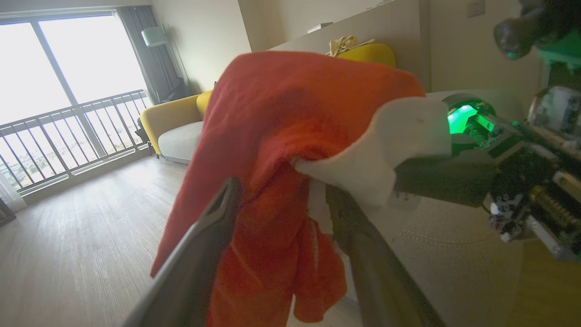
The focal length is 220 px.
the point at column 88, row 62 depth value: 2.801 m.
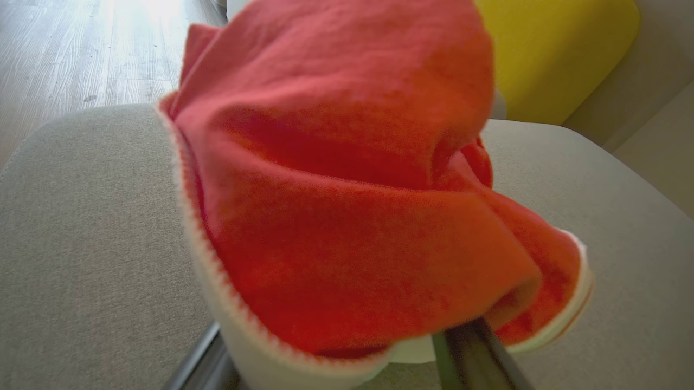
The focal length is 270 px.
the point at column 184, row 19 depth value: 1.256 m.
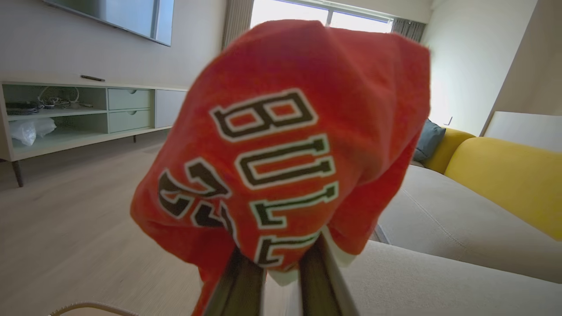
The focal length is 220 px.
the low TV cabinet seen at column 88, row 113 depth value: 1.239 m.
